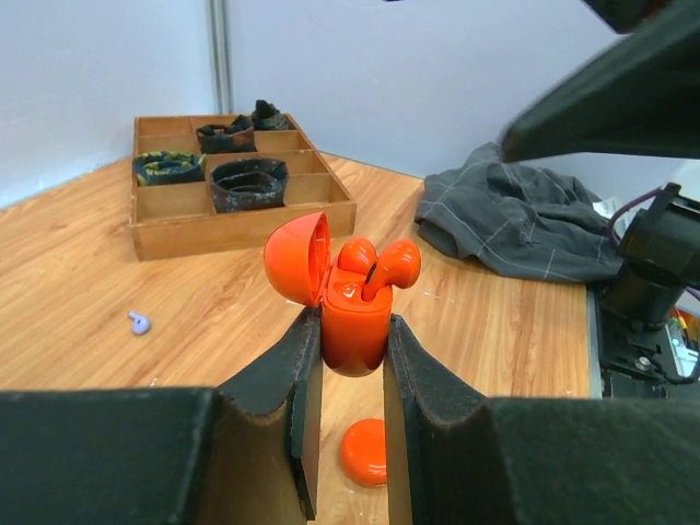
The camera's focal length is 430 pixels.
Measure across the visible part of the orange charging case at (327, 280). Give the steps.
Physical span ≈ 5.0 cm
Opposite edges: (287, 223), (382, 359)
Apparent span = √((382 - 287)² + (359 - 223)²) = 166 px
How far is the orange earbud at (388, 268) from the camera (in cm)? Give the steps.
Physical span ≈ 1.7 cm
Opposite edges: (368, 276), (420, 257)
Apparent span = √((420 - 368)² + (276 - 257)²) = 55 px
Distance = focal length · physical span / apparent span = 430 · 1.7 / 55 = 13.3 cm
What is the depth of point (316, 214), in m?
0.14
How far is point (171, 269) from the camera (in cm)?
47.5
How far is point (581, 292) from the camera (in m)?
0.52
